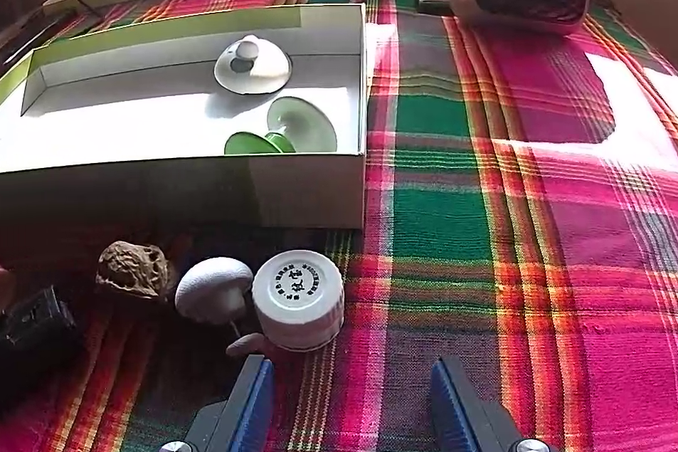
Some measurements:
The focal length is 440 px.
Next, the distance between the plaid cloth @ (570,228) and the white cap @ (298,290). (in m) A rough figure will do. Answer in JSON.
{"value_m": 0.11}
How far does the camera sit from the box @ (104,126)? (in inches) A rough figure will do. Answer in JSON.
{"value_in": 8}
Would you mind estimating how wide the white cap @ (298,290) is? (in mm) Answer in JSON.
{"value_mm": 26}
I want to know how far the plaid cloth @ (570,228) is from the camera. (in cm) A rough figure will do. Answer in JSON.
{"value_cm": 16}
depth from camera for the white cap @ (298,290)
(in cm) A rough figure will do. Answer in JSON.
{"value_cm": 13}
